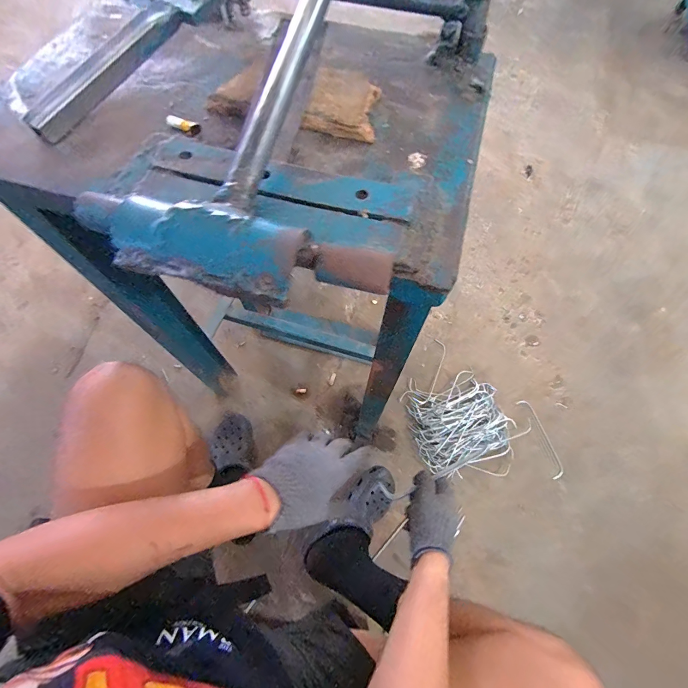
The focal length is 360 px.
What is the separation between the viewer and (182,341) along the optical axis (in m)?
0.618

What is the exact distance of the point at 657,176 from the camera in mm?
1280

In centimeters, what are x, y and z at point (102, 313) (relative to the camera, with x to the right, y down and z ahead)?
(-71.2, -9.1, 106.2)

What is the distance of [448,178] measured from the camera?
0.285 meters

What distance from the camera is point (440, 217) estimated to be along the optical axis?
26.6 centimetres

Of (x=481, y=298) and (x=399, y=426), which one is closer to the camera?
(x=399, y=426)

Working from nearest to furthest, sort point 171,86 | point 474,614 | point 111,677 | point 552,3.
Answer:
point 111,677 → point 171,86 → point 474,614 → point 552,3

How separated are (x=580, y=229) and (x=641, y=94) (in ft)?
2.942

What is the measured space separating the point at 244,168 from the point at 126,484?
39.2 cm

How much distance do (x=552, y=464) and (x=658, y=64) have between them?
190.5 centimetres

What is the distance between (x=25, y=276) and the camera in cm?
109.8

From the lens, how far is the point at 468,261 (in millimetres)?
1065

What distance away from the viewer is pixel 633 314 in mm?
1012

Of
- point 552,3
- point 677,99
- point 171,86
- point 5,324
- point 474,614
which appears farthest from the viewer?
point 552,3

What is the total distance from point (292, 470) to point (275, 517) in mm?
57

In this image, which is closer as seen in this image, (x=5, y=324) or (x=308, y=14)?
(x=308, y=14)

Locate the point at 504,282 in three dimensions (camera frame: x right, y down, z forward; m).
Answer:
(0.487, -0.186, 1.073)

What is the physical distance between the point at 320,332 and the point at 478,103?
0.613 metres

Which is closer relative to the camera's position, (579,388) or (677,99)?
(579,388)

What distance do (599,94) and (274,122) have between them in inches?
68.28

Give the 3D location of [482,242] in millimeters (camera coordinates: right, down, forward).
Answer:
(434, -319, 1114)

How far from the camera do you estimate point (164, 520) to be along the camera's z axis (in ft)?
1.256

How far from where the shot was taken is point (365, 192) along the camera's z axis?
10.33 inches
